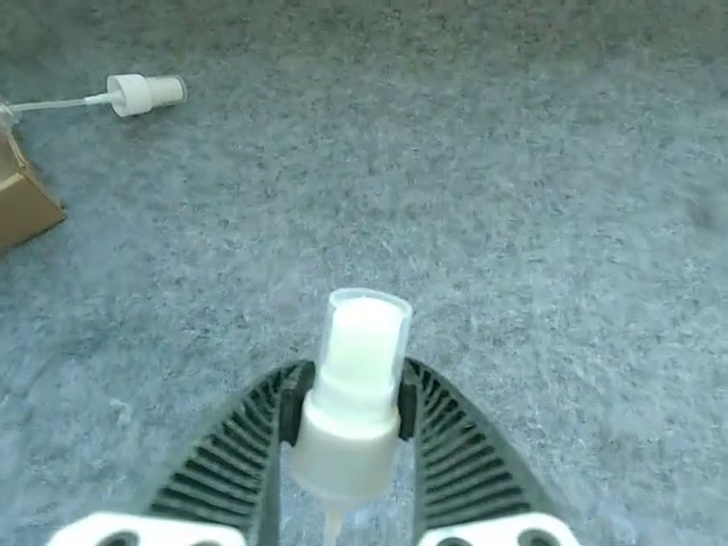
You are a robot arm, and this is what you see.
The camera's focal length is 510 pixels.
Looking through the camera, the box at column 23, row 209 is about 26.6 centimeters away.
In this photo, of the spot at column 230, row 527 and the spot at column 126, row 101, the one closer to the camera is the spot at column 230, row 527.
The distance from the spot at column 400, row 222 to the box at column 23, row 209 is 19.8 centimeters.
Ranking the spot at column 590, row 102 and the spot at column 262, row 466 by depth, the farther comes out as the spot at column 590, row 102.
The Euclidean distance from the spot at column 590, row 102 to the spot at column 134, row 355 measures 30.6 centimeters.
The photo places the spot at column 400, row 222 at a depth of 28.9 centimeters.
A string stretched from the spot at column 262, row 466 to the spot at column 230, row 527 would measure 1.4 centimeters.
